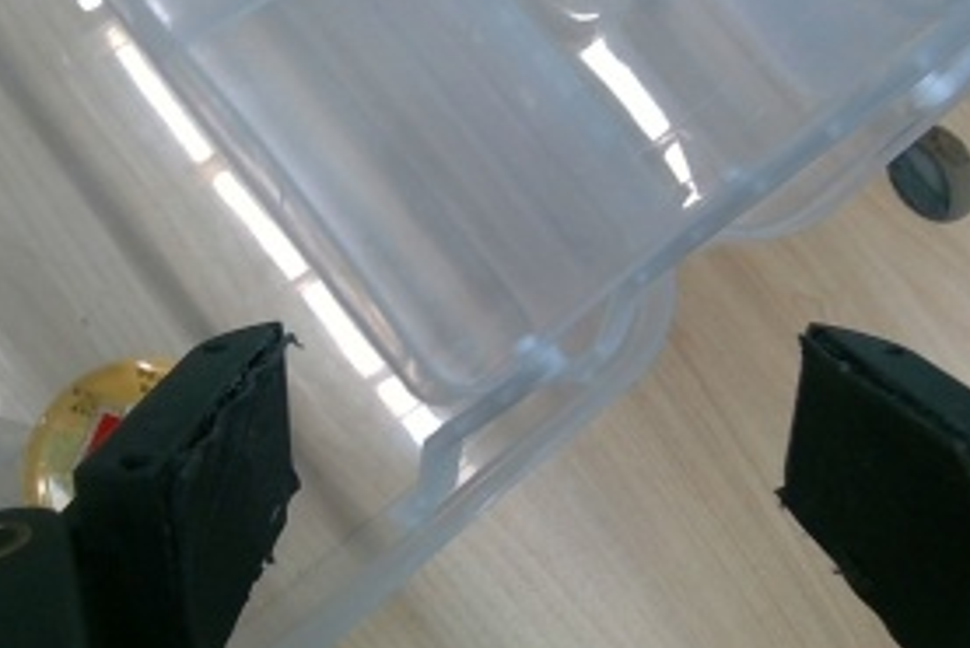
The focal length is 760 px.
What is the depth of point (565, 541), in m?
0.278
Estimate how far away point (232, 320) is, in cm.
27.1
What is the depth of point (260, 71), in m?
0.294
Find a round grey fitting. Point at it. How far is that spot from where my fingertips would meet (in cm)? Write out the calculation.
Where the fingertips would meet: pixel (535, 366), depth ≈ 11.2 cm
Round grey fitting: pixel (936, 173), depth ≈ 35.0 cm
Ahead = object depth − fingertip depth = 35.0 − 11.2 = 23.8 cm
Right of the fingertips ≈ 20.5 cm
Down from the fingertips ≈ -7.5 cm
Total distance = √(ahead² + right² + down²) = √(23.8² + 20.5² + (-7.5)²) = 32.3 cm
